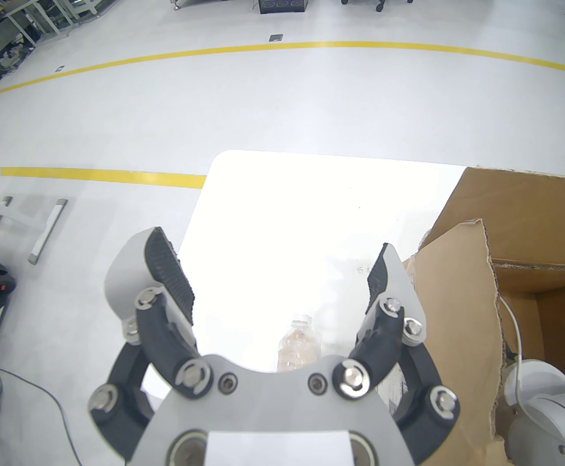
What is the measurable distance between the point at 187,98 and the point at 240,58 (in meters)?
0.58

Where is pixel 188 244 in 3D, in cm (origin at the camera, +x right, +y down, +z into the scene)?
(-20.2, 2.3, 49.2)

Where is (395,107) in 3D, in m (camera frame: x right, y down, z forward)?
(0.785, -0.827, 1.327)

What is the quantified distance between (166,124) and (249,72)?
78.2cm

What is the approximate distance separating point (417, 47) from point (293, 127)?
4.135ft

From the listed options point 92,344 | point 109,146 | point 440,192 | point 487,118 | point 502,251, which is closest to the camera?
point 502,251

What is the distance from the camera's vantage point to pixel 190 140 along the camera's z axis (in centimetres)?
146.0

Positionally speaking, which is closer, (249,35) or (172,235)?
(172,235)

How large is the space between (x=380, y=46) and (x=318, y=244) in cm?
202.9

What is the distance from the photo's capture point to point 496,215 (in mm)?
204

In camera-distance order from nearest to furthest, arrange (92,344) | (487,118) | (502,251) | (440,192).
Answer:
1. (502,251)
2. (440,192)
3. (92,344)
4. (487,118)

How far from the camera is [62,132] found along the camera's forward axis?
1.75 metres

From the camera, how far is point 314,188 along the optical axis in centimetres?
50.1

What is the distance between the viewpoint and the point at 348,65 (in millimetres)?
1526

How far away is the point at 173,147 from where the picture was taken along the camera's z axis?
1.46 meters

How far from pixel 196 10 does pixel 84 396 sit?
3.61 m

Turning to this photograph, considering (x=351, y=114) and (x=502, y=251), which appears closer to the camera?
(x=502, y=251)

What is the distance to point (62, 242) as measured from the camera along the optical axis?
4.280ft

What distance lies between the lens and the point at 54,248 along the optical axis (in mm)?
1299

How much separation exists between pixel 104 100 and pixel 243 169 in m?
2.21

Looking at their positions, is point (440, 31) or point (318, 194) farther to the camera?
point (440, 31)

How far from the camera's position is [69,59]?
7.510 ft

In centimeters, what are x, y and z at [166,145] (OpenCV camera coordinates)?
(-77.6, -63.9, 147.8)
